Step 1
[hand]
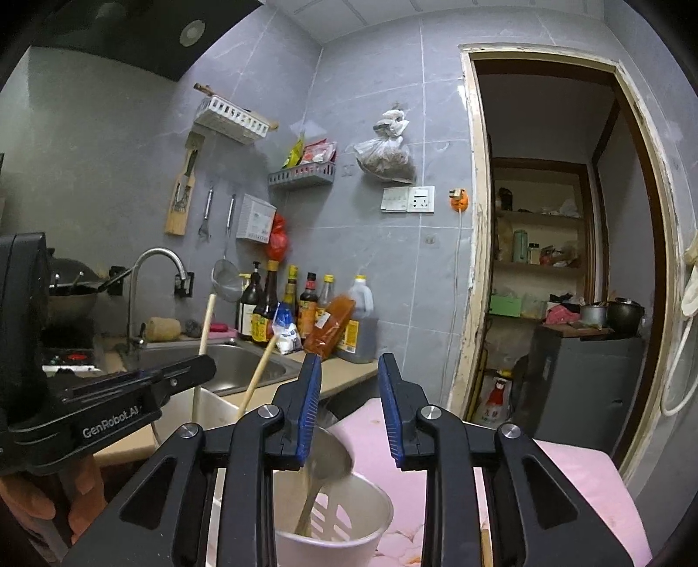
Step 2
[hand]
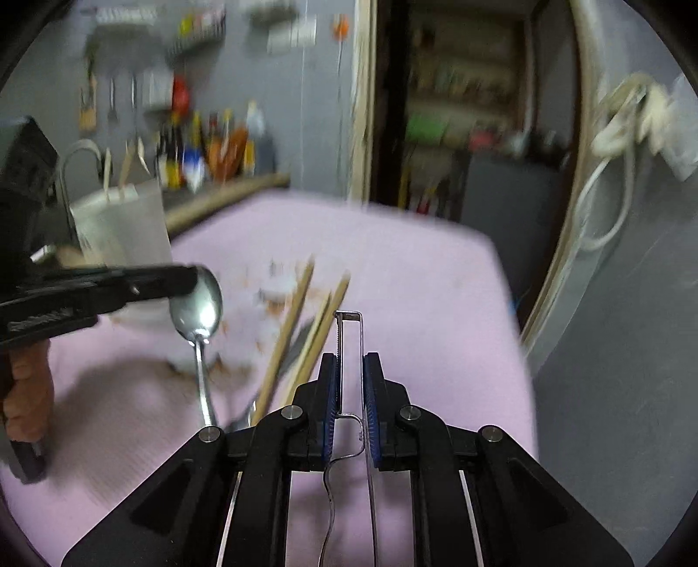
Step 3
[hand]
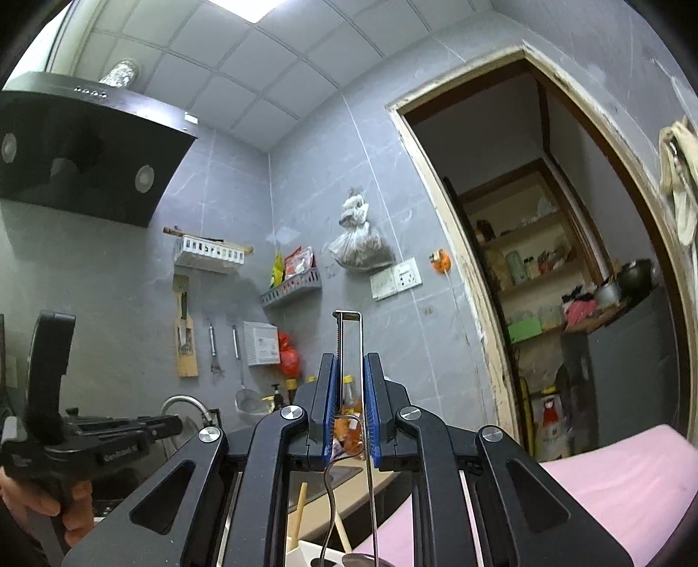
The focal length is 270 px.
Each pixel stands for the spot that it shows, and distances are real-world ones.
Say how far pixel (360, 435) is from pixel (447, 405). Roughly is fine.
262 millimetres

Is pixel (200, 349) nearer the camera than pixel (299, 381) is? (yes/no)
Yes

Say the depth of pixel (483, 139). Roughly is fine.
1487 millimetres

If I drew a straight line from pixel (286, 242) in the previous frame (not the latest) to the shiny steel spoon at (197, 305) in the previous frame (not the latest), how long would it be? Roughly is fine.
234 millimetres

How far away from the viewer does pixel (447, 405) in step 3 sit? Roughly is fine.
685 millimetres

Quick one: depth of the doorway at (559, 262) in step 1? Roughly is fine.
1487 millimetres

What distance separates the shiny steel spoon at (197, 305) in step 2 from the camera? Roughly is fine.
139 millimetres

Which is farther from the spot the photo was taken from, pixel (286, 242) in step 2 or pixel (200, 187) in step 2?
Pixel (200, 187) in step 2

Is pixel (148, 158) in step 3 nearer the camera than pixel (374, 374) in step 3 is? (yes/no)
No

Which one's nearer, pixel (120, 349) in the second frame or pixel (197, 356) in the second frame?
Pixel (197, 356) in the second frame

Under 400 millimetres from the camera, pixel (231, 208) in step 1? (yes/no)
No

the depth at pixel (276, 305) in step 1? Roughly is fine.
806 millimetres

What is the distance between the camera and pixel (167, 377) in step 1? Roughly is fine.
124 millimetres

